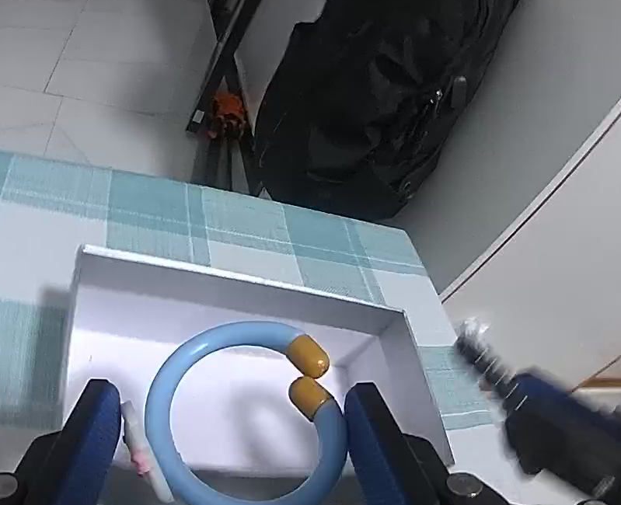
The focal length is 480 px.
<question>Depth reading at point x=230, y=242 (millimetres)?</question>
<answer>about 335 millimeters</answer>
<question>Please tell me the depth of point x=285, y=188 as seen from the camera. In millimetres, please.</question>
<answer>about 605 millimeters</answer>
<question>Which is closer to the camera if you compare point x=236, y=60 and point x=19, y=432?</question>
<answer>point x=19, y=432</answer>
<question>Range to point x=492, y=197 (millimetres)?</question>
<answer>about 520 millimeters</answer>
